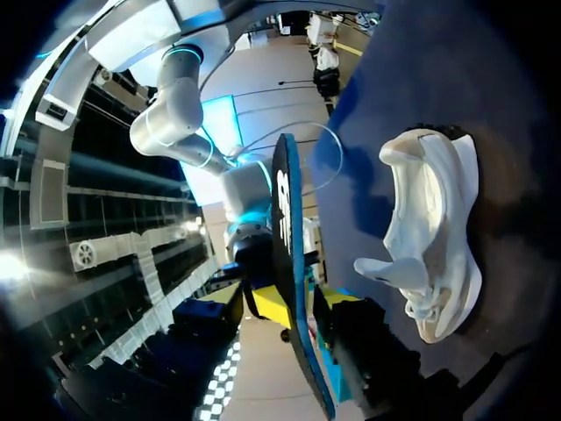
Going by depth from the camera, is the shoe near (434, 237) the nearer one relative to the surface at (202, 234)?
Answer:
yes
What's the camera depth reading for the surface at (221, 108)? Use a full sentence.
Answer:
The depth at the surface at (221, 108) is 4.4 feet.
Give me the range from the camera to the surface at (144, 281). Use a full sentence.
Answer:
The z-distance from the camera to the surface at (144, 281) is 10.4 feet.
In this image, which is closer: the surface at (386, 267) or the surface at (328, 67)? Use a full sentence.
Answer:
Of the surface at (386, 267) and the surface at (328, 67), the shallower in depth is the surface at (386, 267).
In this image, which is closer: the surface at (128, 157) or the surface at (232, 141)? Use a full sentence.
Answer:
Depth-wise, of the surface at (128, 157) and the surface at (232, 141), the nearer is the surface at (232, 141).
